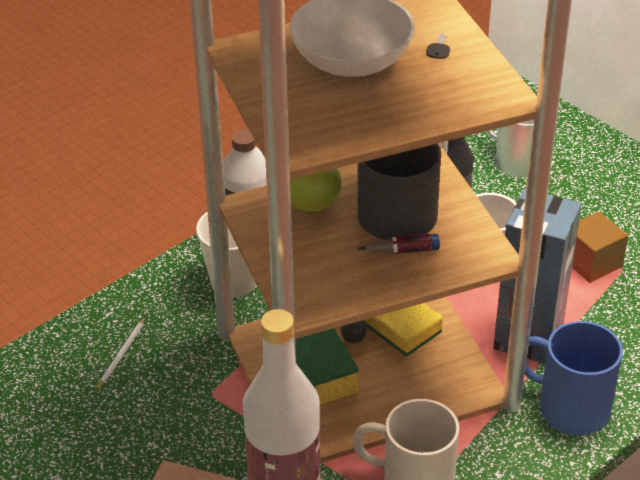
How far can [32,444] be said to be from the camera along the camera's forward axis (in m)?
1.603

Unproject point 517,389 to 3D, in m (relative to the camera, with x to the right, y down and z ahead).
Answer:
(0.225, 0.170, 1.605)

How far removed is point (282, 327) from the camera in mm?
1316

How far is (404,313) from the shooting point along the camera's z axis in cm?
170.0

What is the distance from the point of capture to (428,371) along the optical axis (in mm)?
1667

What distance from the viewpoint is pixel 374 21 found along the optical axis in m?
1.436

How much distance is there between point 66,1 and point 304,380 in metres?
2.467

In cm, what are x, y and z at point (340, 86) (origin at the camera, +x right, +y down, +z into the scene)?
(2.0, -15.0, 138.2)

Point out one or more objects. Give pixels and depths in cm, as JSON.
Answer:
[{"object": "mug", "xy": [574, 390], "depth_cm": 155.7}, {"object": "bottle", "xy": [281, 410], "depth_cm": 136.4}]

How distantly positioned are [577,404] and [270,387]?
398 mm

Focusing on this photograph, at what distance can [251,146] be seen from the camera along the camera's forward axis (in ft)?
5.755

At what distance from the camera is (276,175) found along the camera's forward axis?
1269mm

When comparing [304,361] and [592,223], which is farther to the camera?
[592,223]

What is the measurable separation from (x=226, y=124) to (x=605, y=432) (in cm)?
179.1

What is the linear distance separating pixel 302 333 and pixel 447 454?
0.670ft

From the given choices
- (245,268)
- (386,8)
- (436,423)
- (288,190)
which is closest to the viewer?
(288,190)

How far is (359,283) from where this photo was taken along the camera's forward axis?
1477 millimetres

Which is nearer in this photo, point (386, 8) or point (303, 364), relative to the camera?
point (386, 8)
